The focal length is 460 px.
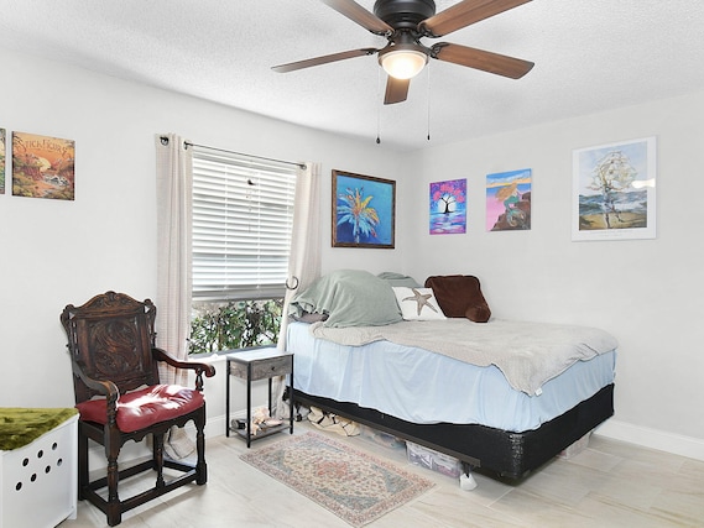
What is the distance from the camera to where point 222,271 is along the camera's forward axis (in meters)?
3.65

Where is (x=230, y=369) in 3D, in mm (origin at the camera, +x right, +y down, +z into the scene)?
(-909, 789, 3461)

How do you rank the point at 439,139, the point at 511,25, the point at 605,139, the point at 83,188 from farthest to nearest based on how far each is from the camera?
the point at 439,139
the point at 605,139
the point at 83,188
the point at 511,25

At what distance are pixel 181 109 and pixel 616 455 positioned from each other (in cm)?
394

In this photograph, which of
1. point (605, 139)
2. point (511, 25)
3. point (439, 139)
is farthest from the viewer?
point (439, 139)

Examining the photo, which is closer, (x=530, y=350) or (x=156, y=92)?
(x=530, y=350)

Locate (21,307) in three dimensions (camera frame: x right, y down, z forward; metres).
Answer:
(-1.89, 0.25, 2.65)

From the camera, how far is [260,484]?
9.09ft

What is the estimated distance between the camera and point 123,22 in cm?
230

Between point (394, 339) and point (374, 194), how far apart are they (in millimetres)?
1999

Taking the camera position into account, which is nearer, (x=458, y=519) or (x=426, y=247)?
(x=458, y=519)

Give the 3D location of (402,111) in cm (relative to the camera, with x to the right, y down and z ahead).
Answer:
(40, -119, 362)

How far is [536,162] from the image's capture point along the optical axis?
3997 millimetres

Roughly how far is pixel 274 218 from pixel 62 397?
2010 mm

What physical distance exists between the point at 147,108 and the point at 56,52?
2.01ft

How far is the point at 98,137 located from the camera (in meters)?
2.95

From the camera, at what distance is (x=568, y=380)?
2813 mm

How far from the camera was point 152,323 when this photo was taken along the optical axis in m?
3.03

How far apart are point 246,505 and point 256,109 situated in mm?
2758

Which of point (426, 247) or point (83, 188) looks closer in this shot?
point (83, 188)

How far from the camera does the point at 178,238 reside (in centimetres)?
324

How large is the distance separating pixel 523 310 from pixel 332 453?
2074 millimetres

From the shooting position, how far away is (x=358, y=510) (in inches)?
97.1
